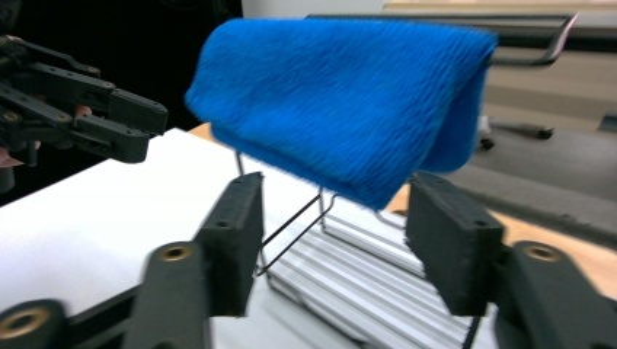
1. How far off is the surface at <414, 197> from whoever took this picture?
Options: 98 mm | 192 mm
98 mm
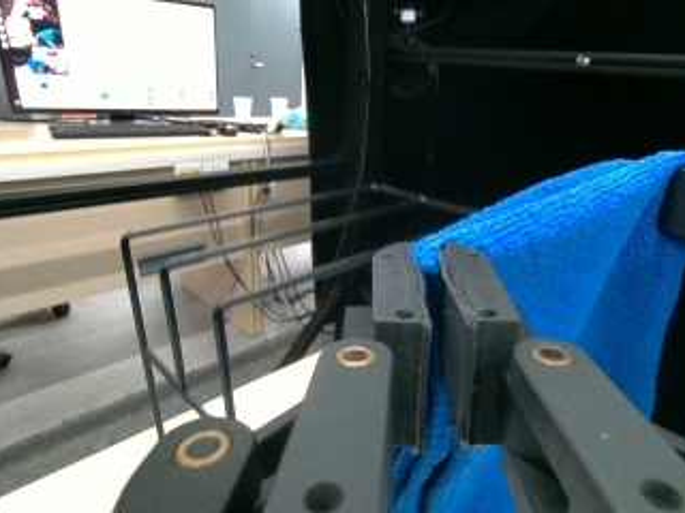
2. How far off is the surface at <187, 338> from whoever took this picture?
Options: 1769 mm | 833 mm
1769 mm
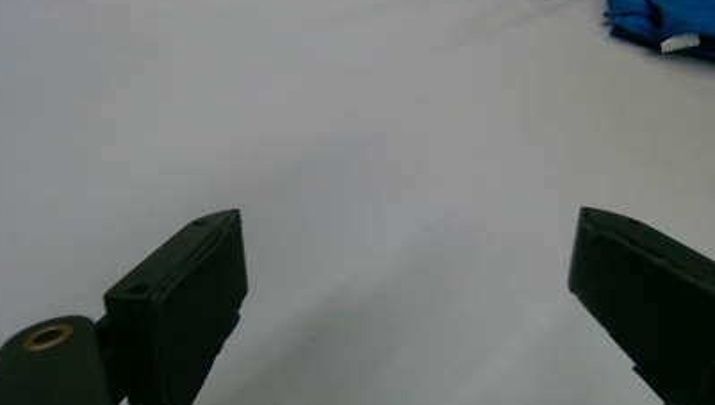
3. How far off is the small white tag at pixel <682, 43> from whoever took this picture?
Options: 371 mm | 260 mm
260 mm
